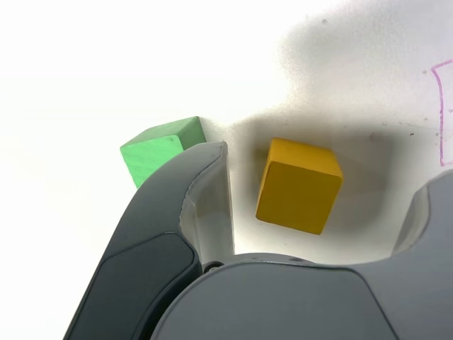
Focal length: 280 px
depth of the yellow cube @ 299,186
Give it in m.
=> 0.152 meters
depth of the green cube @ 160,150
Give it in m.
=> 0.159 meters
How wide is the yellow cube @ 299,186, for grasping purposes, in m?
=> 0.041 meters
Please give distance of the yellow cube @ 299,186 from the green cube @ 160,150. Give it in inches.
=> 3.2 inches
